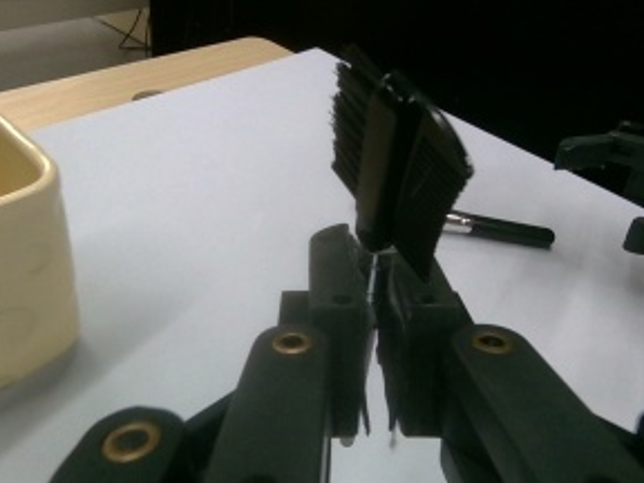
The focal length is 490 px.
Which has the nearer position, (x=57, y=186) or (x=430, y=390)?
(x=430, y=390)

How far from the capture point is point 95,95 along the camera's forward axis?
0.47 m

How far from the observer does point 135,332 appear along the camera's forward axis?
267 mm

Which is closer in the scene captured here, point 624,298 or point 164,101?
point 624,298

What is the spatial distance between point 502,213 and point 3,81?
1685 millimetres

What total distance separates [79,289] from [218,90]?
28.5cm

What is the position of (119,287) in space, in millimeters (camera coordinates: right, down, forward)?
(-120, 27, 287)

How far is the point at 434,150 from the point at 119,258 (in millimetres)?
272

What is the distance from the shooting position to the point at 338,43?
1248 mm

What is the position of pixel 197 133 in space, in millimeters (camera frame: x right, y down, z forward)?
(-110, -96, 427)

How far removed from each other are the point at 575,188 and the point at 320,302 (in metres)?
0.51

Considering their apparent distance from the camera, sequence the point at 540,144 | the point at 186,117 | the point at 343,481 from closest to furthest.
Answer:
the point at 343,481 → the point at 186,117 → the point at 540,144

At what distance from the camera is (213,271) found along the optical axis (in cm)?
31.3

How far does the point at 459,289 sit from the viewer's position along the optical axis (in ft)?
1.16

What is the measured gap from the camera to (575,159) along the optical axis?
36.1 cm

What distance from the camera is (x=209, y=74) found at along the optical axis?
0.56 m

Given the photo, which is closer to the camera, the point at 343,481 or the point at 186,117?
the point at 343,481

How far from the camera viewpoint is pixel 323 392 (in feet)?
0.20

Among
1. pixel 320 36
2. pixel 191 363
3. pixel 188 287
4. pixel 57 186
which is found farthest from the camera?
pixel 320 36

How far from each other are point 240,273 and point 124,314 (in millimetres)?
76

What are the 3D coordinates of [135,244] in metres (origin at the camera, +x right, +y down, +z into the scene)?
(-0.122, 0.002, 0.315)

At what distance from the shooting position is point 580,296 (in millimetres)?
380

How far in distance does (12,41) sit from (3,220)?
1.73 meters
